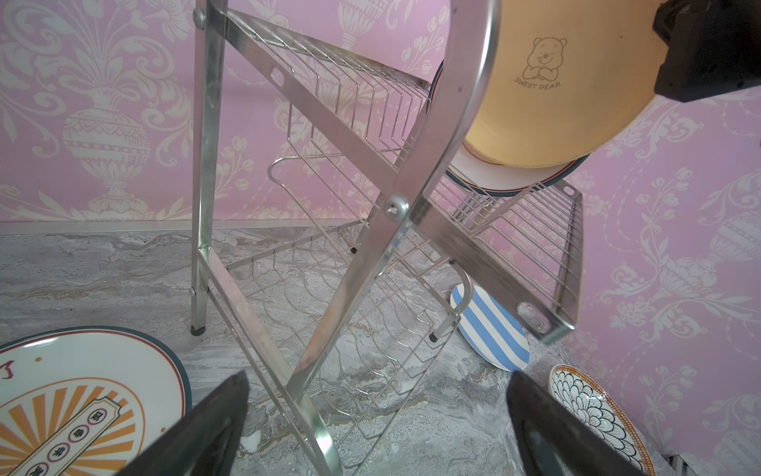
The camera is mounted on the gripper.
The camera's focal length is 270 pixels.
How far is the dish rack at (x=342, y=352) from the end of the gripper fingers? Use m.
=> around 0.340 m
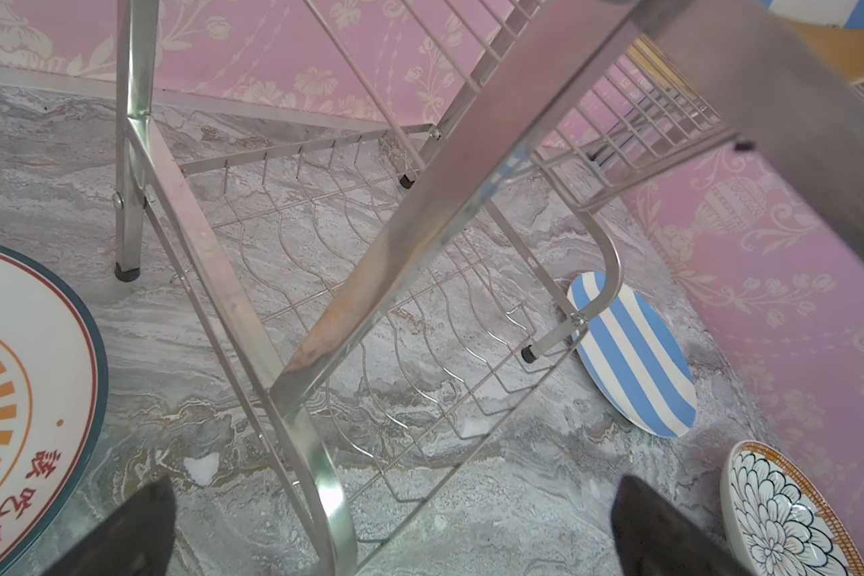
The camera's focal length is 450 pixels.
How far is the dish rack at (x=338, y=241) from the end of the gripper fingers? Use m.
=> around 0.360 m
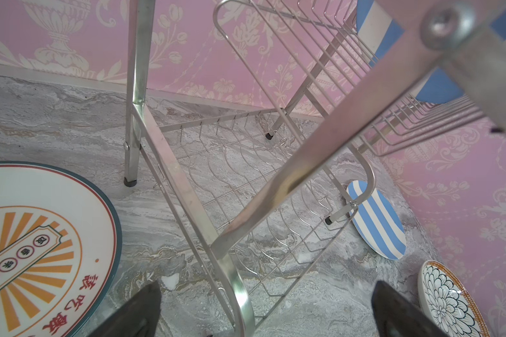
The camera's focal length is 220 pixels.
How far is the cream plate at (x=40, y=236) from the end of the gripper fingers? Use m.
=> around 0.281 m
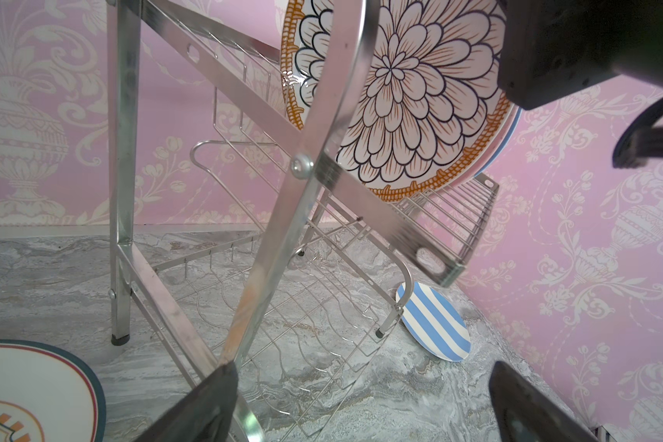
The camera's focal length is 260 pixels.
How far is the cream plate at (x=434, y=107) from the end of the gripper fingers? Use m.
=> around 0.169 m
